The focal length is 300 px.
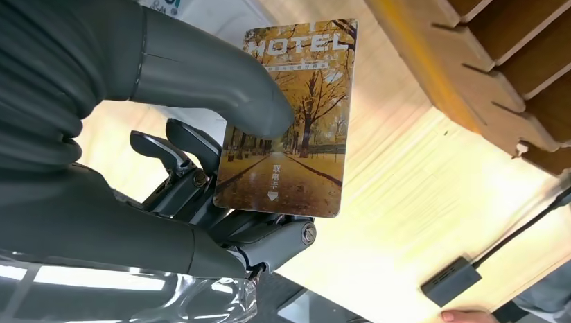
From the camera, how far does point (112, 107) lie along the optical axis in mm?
197

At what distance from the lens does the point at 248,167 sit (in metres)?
0.130

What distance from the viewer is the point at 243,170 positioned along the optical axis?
0.428ft

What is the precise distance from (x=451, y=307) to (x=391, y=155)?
11.41 inches

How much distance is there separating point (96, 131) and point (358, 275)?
0.928 feet

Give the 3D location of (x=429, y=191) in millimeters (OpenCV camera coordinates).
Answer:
(145, 30, 299)

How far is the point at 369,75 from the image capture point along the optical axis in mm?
227

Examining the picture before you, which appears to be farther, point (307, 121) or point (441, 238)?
point (441, 238)

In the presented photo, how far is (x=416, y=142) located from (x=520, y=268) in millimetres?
303

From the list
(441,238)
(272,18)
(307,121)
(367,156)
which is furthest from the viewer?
(441,238)

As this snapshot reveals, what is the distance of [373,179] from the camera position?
273 mm

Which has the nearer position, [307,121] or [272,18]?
[307,121]

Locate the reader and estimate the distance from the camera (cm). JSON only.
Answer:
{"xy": [451, 279], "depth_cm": 35.7}

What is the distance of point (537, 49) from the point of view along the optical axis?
134mm

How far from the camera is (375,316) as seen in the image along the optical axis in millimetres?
371

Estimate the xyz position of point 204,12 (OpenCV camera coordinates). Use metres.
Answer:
(-0.049, -0.090, 0.181)

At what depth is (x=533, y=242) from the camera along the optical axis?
389 mm

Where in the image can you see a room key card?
(292,122)

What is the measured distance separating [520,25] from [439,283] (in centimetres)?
31.9
